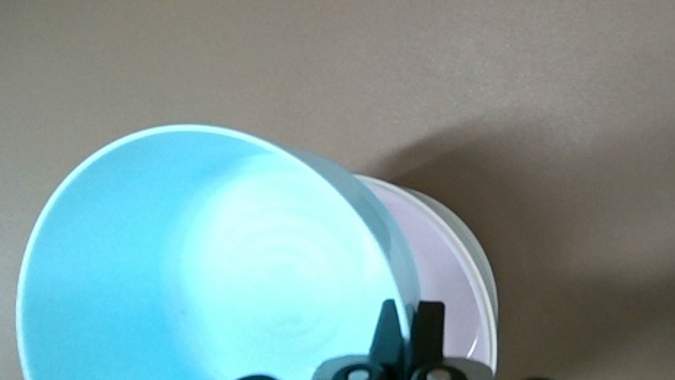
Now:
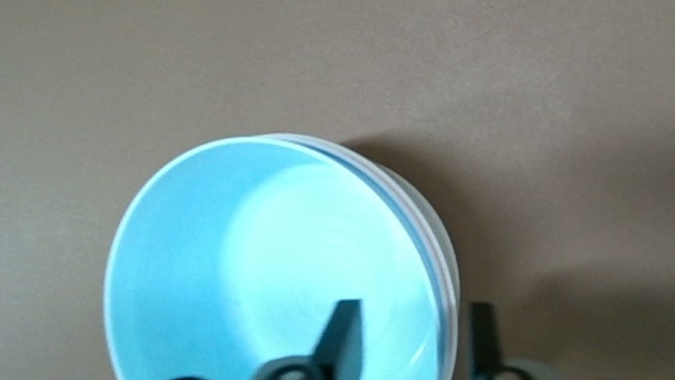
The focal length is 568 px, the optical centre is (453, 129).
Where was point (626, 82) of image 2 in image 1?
[639, 111]
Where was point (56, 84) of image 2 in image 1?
[131, 127]
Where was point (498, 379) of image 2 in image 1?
on the gripper
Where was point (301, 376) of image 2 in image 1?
on the gripper
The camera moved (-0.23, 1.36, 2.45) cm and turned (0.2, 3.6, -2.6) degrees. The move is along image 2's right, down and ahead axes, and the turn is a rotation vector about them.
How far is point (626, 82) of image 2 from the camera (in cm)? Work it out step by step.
In image 1: (639, 111)
Lens distortion: small
Corrected for the turn = (639, 111) rotated by (-0.2, -3.6, 2.6) degrees = (601, 121)
Shift in y = 121 - 82 = 39 px
Pixels from centre = 121 - 129 = -8 px
Depth = (focal length × move down - pixels from centre × move ahead) / shift = (568 × 1.36 - (-8) × 2.45) / 39 = (772.48 - (-19.6)) / 39 = 792.08 / 39 = 20.3 cm
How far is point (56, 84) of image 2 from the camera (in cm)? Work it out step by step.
In image 1: (131, 127)
Lens distortion: small
Corrected for the turn = (131, 127) rotated by (-0.2, -3.6, 2.6) degrees = (82, 113)
Shift in y = 113 - 84 = 29 px
Pixels from centre = 113 - 129 = -16 px
Depth = (focal length × move down - pixels from centre × move ahead) / shift = (568 × 1.36 - (-16) × 2.45) / 29 = (772.48 - (-39.2)) / 29 = 811.68 / 29 = 28.0 cm
